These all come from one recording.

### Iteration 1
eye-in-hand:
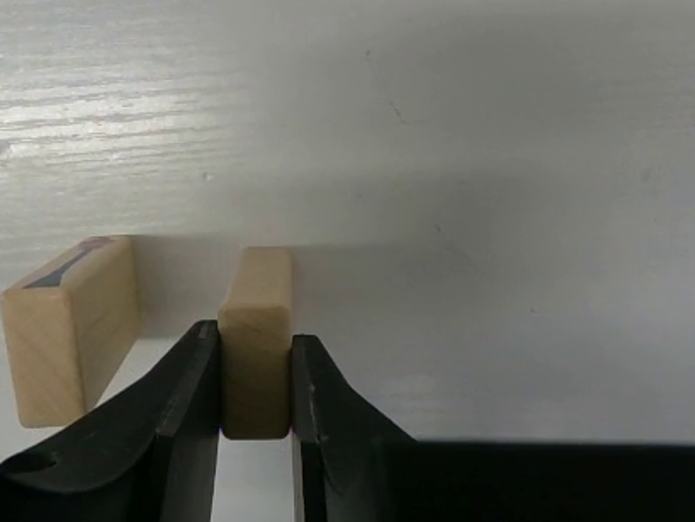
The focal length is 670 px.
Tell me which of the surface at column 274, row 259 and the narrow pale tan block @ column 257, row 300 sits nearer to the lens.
narrow pale tan block @ column 257, row 300

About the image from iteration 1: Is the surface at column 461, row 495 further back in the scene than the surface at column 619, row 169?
No


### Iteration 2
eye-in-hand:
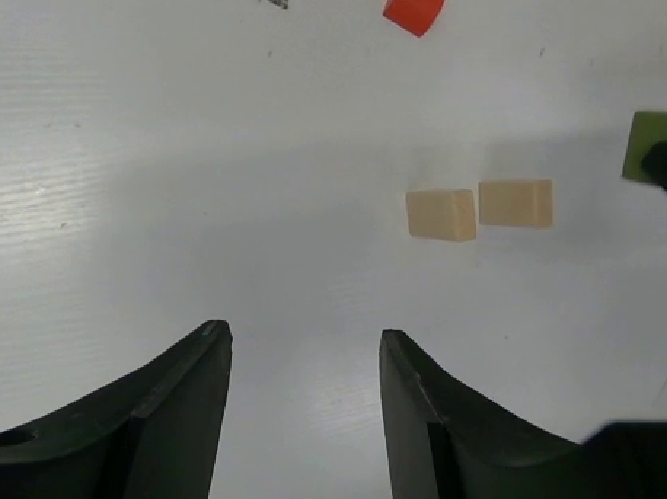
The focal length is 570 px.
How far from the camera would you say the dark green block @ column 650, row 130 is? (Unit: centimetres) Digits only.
24

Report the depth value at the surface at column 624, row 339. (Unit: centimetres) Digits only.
47

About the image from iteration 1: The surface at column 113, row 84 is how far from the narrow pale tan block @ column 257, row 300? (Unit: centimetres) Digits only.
8

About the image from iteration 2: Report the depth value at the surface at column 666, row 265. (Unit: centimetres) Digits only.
48


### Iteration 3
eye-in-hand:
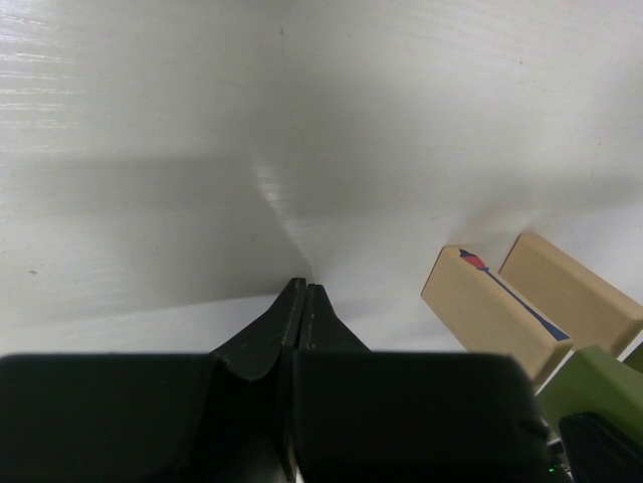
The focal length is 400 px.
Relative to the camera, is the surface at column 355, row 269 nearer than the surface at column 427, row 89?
No

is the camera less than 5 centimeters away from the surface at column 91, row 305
No

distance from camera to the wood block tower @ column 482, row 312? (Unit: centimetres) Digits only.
15


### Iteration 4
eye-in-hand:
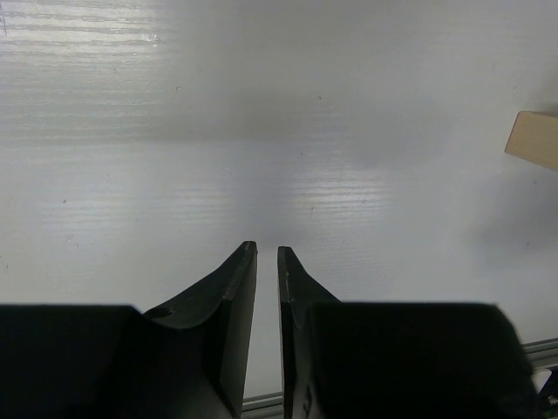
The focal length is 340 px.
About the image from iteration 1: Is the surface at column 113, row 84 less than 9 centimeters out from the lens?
No

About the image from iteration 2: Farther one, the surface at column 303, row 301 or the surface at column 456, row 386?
surface at column 303, row 301

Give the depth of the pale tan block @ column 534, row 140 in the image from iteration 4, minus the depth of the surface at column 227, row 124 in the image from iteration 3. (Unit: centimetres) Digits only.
12

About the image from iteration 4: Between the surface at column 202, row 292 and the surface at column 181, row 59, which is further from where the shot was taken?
surface at column 181, row 59

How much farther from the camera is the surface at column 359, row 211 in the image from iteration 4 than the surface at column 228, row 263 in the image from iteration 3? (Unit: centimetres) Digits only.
11

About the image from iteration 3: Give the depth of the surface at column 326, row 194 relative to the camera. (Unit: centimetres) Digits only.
13

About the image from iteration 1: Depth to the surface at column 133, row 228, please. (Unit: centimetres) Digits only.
18

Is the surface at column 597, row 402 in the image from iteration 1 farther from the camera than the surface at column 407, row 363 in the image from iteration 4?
Yes

